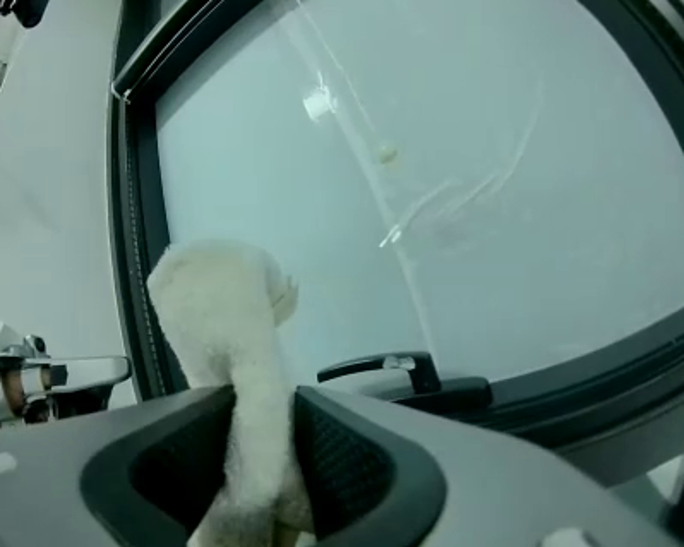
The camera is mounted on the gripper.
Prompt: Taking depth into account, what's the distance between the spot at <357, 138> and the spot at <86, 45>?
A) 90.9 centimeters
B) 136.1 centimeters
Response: A)

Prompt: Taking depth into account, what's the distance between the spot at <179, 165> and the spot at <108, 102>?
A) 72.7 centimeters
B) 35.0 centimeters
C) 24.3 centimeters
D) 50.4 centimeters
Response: B)

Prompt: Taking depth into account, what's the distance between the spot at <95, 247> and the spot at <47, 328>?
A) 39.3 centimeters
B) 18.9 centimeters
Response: B)

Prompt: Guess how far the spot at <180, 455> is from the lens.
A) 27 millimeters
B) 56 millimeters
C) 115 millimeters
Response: B)

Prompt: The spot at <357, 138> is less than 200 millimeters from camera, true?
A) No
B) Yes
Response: A)

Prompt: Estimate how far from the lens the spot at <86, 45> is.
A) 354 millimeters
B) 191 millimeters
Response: A)

